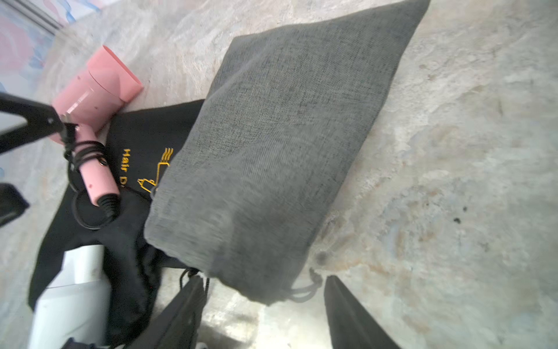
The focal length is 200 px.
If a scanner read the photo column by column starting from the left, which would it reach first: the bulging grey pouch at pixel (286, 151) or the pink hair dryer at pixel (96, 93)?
The pink hair dryer.
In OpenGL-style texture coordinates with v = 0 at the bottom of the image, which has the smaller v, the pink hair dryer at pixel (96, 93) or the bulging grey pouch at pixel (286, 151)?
The bulging grey pouch.
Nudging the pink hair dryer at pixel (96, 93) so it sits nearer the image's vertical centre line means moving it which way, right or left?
Right.
